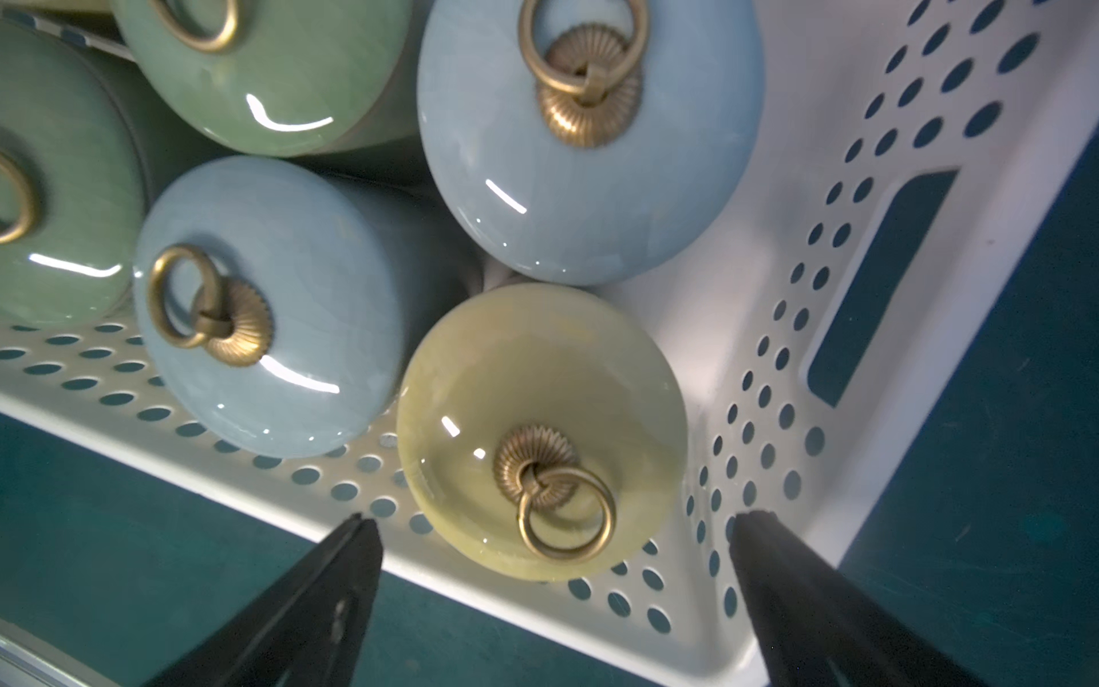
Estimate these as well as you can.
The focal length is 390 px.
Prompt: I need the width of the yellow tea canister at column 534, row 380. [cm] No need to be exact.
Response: 8 centimetres

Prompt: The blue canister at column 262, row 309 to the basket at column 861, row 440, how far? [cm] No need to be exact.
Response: 17 centimetres

